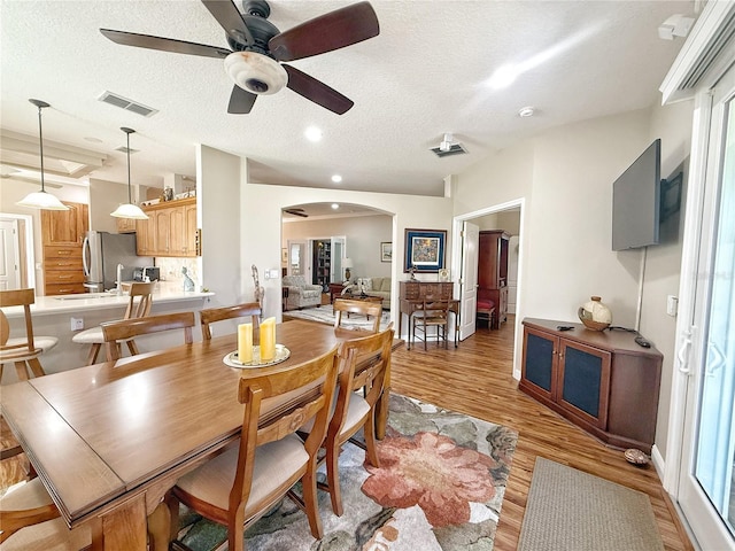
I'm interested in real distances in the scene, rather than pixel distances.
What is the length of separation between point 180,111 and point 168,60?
0.85m

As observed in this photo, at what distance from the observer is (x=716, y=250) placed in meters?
1.55

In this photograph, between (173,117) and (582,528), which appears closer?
(582,528)

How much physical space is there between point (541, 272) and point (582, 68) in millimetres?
1852

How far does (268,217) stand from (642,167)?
4.14m

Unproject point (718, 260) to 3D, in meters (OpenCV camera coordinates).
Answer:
(1.86, -0.08, 1.54)

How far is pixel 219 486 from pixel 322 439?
0.43 m

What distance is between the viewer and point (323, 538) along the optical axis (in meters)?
1.45

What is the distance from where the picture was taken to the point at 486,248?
19.9 feet

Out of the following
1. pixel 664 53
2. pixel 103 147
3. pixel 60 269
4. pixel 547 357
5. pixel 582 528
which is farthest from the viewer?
pixel 60 269

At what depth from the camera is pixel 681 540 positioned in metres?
1.49

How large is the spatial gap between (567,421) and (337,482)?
7.13ft

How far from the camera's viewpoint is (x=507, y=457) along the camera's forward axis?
210 cm

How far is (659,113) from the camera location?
7.91 ft

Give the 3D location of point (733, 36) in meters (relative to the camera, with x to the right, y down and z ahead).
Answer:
(1.60, -1.05, 1.27)

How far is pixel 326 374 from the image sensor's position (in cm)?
130

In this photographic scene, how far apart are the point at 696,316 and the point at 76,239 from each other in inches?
323

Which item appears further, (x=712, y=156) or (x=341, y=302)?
(x=341, y=302)

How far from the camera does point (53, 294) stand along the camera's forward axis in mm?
5137

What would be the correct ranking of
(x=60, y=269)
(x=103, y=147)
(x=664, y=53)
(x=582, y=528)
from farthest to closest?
(x=60, y=269)
(x=103, y=147)
(x=664, y=53)
(x=582, y=528)

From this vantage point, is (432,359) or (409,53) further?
(432,359)

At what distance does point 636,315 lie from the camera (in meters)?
2.68

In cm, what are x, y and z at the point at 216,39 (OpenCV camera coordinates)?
(-101, -158, 195)
